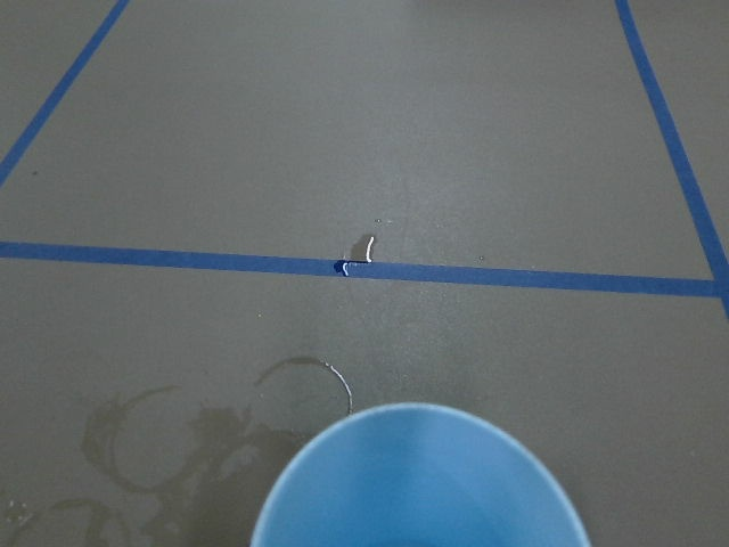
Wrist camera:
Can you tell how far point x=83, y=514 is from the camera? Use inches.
approximately 7.9 inches
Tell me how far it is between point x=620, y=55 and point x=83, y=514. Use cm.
approximately 41.7 centimeters
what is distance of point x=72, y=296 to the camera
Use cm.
approximately 25.9 centimeters
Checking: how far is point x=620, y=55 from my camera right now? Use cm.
approximately 37.2 centimeters
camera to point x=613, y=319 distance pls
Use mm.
approximately 249 millimeters
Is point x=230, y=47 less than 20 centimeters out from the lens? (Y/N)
N
